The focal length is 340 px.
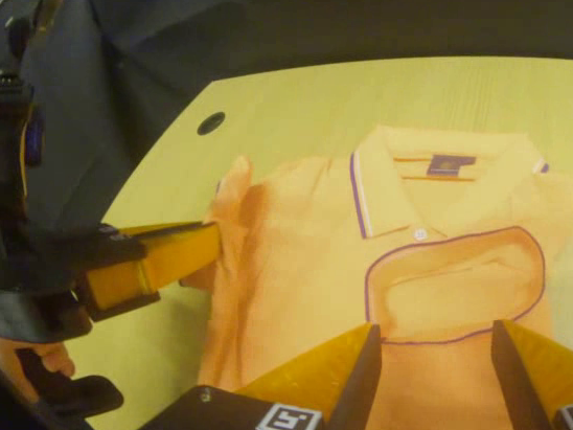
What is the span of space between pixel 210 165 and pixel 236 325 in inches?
10.50

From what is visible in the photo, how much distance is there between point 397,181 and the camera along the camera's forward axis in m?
0.288

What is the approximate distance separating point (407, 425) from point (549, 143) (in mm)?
308

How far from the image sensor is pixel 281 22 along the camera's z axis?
1.601 feet

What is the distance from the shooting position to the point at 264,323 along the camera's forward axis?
0.892 ft

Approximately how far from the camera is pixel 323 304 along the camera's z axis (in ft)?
0.840

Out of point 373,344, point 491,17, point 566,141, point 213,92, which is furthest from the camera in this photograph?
point 213,92

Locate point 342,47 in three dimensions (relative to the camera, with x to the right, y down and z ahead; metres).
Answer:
(0.068, -0.304, 0.479)

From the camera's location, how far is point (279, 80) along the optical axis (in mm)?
553

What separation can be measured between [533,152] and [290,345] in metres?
0.290

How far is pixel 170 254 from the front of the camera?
23.2cm

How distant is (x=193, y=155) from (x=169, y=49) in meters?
0.365

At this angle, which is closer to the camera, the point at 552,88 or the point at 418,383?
the point at 418,383

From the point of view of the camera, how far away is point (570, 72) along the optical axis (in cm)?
27.1

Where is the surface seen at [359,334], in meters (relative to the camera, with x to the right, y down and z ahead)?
(0.029, 0.063, 0.145)

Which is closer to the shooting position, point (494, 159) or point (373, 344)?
point (373, 344)

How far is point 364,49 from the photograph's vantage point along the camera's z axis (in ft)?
1.516

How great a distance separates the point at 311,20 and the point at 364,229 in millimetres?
408

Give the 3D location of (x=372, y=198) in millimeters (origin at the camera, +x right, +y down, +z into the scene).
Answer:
(77, -17, 291)

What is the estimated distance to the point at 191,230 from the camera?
0.860 ft

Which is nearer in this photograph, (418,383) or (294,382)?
(294,382)

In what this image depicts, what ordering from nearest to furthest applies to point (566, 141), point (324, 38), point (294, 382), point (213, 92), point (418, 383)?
1. point (294, 382)
2. point (418, 383)
3. point (566, 141)
4. point (324, 38)
5. point (213, 92)

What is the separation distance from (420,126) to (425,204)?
0.124m
